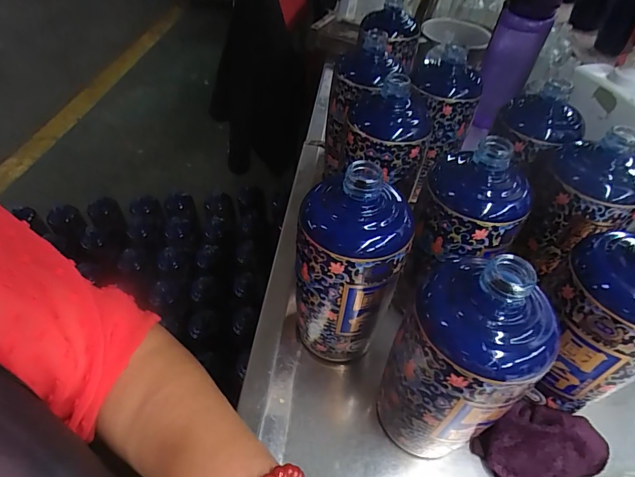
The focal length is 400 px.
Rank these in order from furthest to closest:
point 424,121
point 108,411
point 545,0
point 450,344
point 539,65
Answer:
point 539,65, point 545,0, point 424,121, point 108,411, point 450,344

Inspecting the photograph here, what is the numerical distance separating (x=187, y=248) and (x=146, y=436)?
0.859 meters

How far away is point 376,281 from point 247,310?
680 millimetres

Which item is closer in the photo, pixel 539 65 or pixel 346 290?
pixel 346 290

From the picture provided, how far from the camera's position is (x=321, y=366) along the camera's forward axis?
375mm

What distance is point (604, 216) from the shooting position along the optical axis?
0.324 meters

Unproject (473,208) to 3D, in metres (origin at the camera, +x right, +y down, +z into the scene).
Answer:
(0.119, -0.023, 0.304)

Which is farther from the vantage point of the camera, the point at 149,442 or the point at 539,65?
the point at 539,65

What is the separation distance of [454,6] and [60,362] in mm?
1047

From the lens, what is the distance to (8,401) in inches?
7.75

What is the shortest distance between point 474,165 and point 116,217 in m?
1.118

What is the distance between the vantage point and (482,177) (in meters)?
0.301

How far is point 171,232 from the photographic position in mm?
1083

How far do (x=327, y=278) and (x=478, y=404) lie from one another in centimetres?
11.9

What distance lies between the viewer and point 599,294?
26.5cm

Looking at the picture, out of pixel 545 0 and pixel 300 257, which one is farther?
pixel 545 0

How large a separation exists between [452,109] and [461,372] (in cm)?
31.2

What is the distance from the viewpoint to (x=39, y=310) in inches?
8.97

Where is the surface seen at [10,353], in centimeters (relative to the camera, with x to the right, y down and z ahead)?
(-16.9, 6.3, 21.9)

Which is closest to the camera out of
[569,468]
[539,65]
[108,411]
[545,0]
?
[108,411]

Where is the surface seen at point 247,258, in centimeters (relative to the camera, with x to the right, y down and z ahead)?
(-17.6, 5.0, 100.8)

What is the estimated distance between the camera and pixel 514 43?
0.586m

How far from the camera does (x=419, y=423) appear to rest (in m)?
0.269
